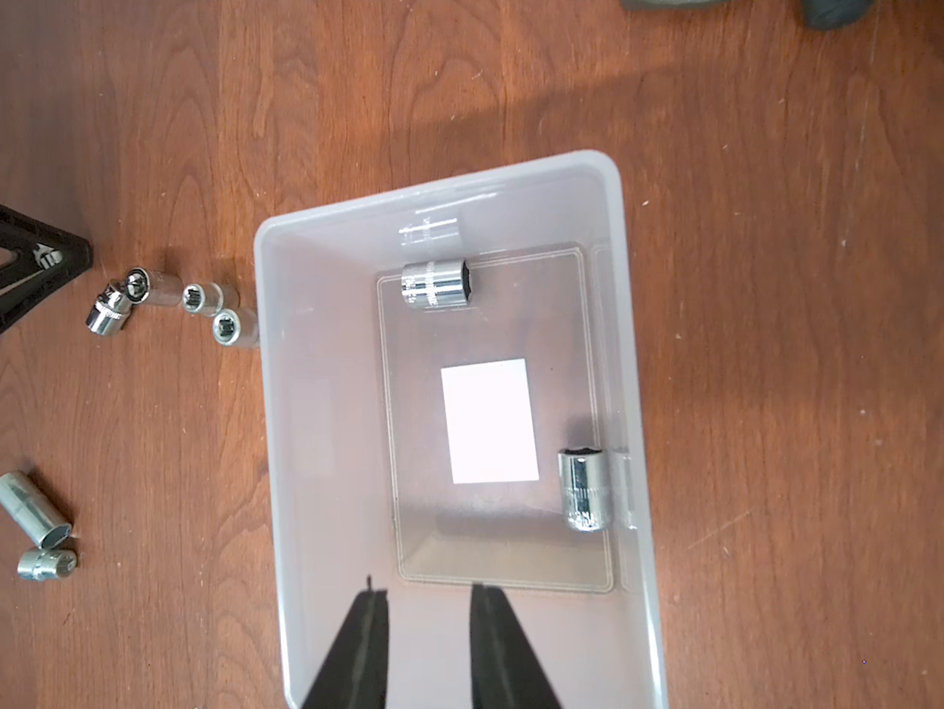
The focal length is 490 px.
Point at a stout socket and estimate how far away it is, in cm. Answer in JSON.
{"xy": [437, 284], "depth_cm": 19.2}
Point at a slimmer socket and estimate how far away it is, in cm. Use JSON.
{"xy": [585, 488], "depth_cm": 17.4}
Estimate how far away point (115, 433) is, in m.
0.269
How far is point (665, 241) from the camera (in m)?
0.185
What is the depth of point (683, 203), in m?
0.183
